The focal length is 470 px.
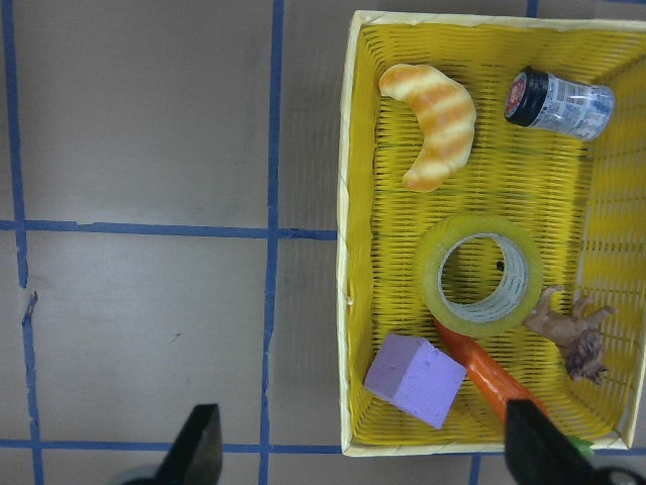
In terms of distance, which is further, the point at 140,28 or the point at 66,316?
the point at 66,316

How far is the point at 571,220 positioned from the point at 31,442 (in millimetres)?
607

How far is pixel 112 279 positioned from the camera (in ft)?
1.526

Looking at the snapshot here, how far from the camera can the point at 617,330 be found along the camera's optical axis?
44.2 cm

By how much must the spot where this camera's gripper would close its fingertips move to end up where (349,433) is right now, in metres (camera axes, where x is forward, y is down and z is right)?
(0.267, 0.115, 0.011)

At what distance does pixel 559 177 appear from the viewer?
1.503 feet

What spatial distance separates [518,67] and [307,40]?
196mm

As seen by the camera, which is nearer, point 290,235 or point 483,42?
point 483,42

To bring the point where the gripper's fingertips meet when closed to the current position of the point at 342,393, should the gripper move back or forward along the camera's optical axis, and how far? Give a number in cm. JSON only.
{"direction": "forward", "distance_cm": 25.6}

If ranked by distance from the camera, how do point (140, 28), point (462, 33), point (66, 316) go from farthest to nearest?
1. point (66, 316)
2. point (140, 28)
3. point (462, 33)

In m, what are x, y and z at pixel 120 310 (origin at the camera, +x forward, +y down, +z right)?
(0.472, 0.067, -0.205)

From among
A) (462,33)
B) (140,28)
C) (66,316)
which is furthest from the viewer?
(66,316)

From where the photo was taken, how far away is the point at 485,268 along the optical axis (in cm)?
47.5

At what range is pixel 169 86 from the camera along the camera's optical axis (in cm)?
43.2

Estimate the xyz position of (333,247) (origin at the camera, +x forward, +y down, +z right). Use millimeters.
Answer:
(468, 3, 9)

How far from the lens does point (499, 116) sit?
1.457 feet

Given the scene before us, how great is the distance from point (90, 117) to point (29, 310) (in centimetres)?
20.3

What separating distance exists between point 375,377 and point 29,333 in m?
0.350

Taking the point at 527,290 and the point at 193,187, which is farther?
the point at 193,187

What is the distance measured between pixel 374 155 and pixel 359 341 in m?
0.176

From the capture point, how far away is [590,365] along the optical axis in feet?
1.420

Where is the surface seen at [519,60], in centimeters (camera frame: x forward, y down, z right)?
(42.2, -16.6, 17.6)

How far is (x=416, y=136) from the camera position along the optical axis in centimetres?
44.3

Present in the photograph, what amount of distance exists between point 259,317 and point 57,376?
0.721 feet

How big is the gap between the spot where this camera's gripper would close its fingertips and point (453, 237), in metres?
0.281

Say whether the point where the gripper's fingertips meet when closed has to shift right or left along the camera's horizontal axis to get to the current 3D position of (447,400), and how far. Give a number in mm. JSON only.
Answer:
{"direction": "right", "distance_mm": 98}

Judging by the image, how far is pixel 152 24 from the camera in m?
0.421
